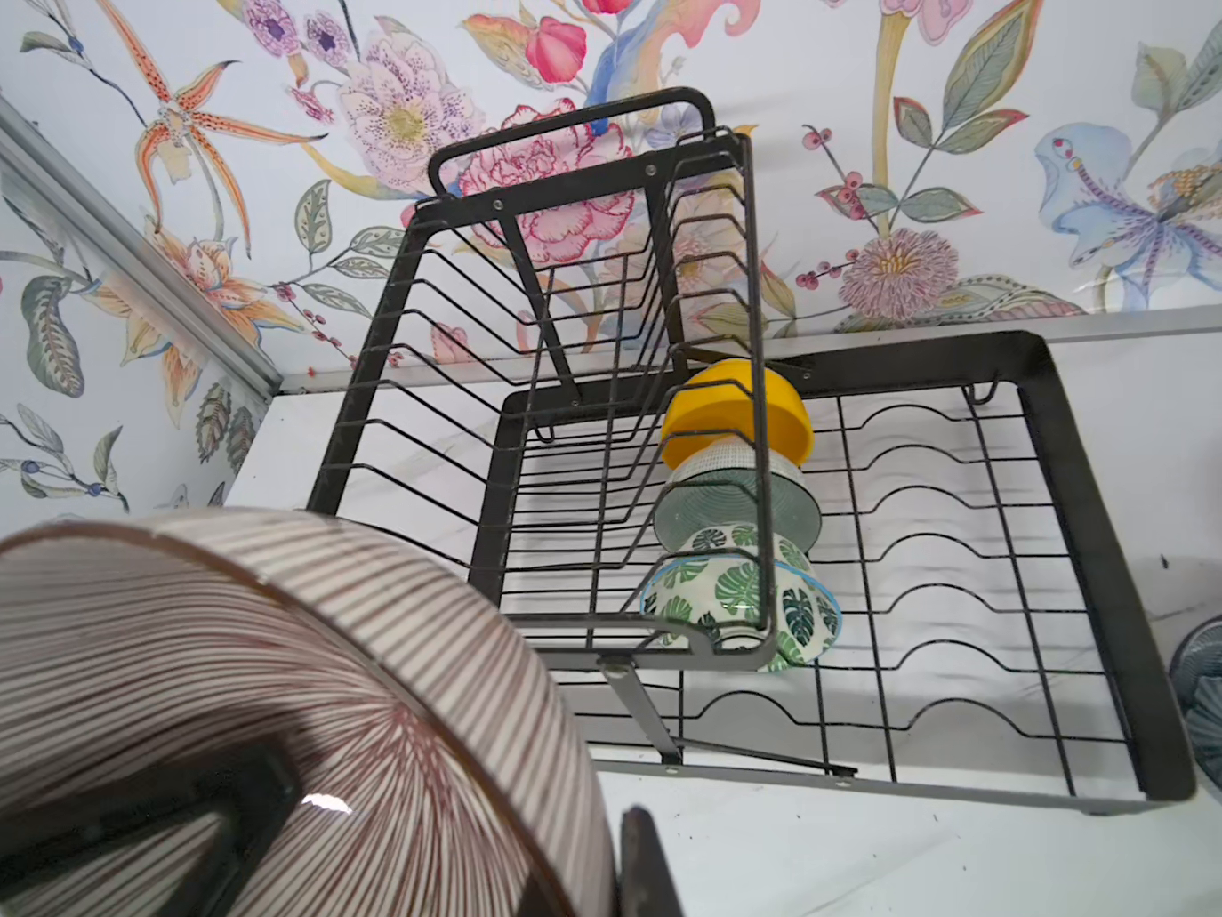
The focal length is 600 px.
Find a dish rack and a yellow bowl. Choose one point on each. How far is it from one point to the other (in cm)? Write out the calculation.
Dish rack: pixel (988, 687), depth ≈ 36.5 cm
Yellow bowl: pixel (715, 409), depth ≈ 40.7 cm
Offset across the image ≈ 22.9 cm
Depth offset = 40.7 - 36.5 = 4.2 cm
Distance = √(offset across the image² + depth offset²) = √(22.9² + 4.2²) = 23.3 cm
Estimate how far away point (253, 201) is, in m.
0.561
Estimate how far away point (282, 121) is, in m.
0.491
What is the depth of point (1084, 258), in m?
0.483
